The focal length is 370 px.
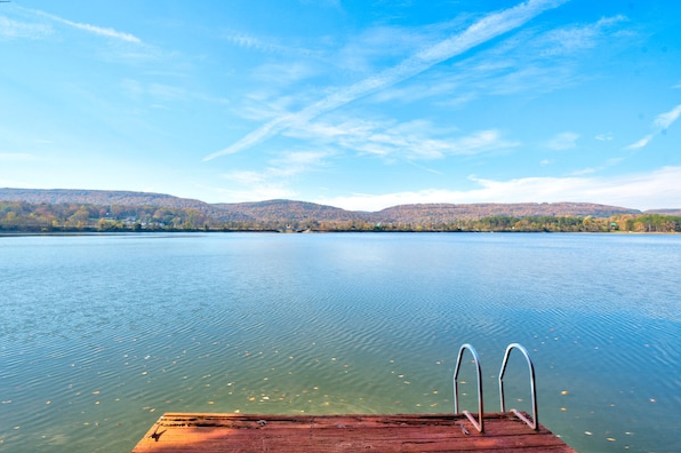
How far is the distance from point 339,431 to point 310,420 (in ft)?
1.52

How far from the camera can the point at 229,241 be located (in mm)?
78826

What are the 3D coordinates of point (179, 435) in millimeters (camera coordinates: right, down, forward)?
(-1839, 2391, 4202)

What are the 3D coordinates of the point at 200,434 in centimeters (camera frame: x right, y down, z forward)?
(-162, 240, 424)

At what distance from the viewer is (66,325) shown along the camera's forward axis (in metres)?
12.8

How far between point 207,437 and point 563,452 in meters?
3.93

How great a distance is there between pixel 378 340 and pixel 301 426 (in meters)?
7.19

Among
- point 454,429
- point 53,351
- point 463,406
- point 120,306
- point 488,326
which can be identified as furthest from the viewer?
point 120,306

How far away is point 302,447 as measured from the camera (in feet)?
13.2

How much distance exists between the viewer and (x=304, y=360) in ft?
31.5

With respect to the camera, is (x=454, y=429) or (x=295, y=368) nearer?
(x=454, y=429)

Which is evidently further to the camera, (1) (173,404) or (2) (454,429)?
(1) (173,404)

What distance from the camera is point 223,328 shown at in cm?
1255

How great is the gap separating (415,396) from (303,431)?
3.92 m

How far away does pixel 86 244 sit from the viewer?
210 feet

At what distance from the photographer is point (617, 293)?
64.5 ft

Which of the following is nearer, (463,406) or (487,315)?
(463,406)

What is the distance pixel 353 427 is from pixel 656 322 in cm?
1488

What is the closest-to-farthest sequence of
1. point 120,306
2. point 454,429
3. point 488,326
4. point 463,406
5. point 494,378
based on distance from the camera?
point 454,429, point 463,406, point 494,378, point 488,326, point 120,306

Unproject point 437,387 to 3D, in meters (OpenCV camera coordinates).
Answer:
(2.09, 3.49, 8.02)

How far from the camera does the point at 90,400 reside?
7.21m

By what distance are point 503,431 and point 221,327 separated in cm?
1026

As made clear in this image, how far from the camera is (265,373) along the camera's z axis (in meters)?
8.71
